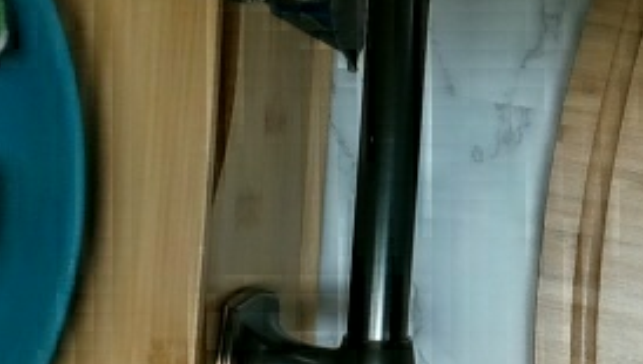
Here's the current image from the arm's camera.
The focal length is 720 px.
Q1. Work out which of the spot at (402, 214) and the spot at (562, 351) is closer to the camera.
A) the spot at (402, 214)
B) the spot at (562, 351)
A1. A

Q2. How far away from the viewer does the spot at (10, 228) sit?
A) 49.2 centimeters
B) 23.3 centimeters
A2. B

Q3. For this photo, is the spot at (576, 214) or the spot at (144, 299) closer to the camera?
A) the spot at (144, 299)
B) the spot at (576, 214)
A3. A

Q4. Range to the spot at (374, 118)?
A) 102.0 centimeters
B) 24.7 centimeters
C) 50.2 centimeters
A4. B

